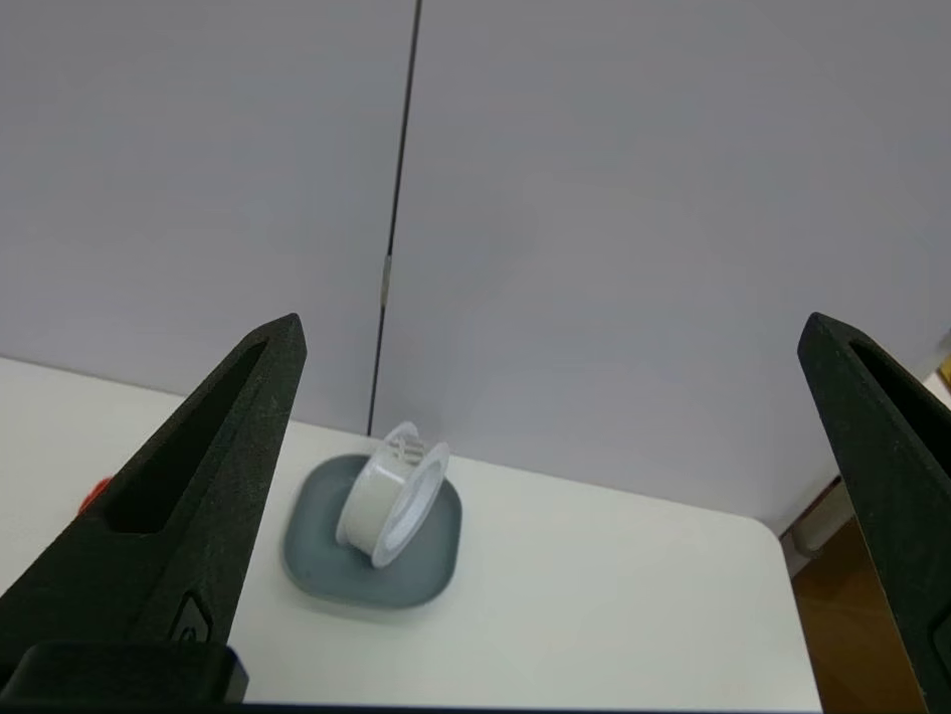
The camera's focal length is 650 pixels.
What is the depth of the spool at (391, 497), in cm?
47.4
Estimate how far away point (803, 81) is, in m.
0.38
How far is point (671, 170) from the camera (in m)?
0.42
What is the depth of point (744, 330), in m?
0.50
